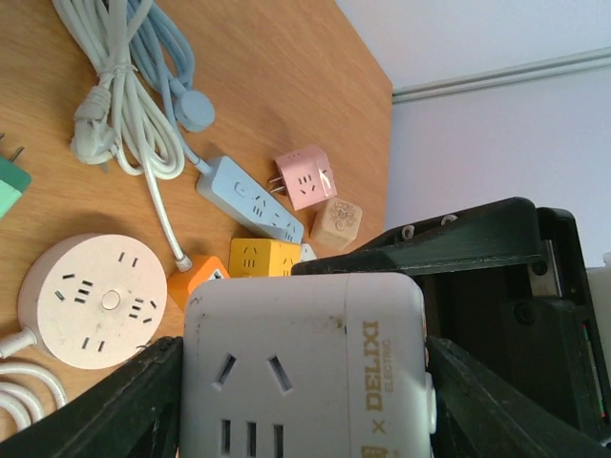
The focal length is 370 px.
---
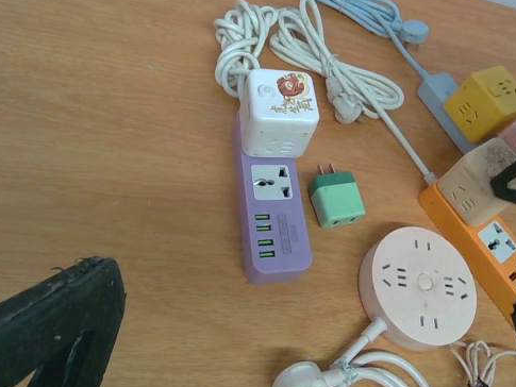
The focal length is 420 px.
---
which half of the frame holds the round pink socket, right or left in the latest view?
right
